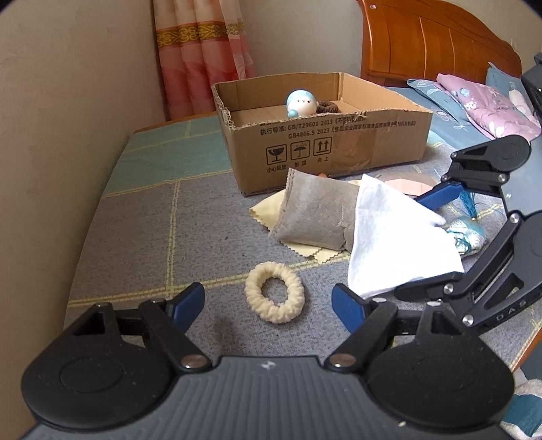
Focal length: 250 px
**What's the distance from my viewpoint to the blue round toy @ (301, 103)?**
Depth: 32.6 cm.

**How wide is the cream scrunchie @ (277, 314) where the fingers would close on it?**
About 4.0 cm.

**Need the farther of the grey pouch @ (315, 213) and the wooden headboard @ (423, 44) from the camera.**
The wooden headboard lies farther out.

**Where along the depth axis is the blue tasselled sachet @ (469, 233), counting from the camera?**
It's roughly 17.2 cm from the lens.

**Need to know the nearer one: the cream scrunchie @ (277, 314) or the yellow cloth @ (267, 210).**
That's the cream scrunchie.

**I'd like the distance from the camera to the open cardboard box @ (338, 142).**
Somewhere near 23.7 cm.

